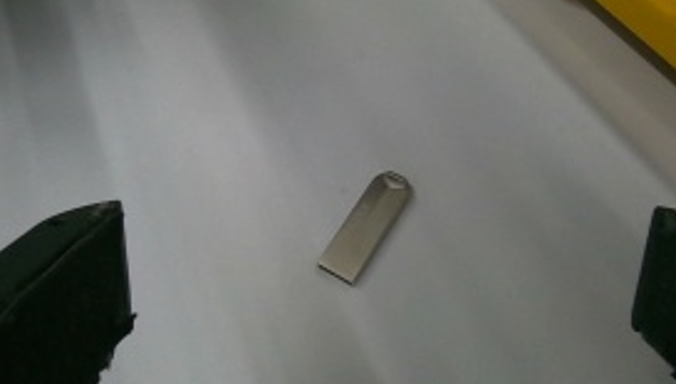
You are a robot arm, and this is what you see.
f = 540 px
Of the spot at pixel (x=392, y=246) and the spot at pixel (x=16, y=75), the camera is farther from the spot at pixel (x=16, y=75).
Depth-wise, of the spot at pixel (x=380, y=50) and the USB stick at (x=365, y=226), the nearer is the USB stick at (x=365, y=226).
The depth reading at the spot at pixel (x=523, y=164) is 6.9 inches.
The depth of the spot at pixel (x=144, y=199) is 7.2 inches.
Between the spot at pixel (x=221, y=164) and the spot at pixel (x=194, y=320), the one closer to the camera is the spot at pixel (x=194, y=320).
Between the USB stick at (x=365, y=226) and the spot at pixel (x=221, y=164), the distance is 2.2 inches.
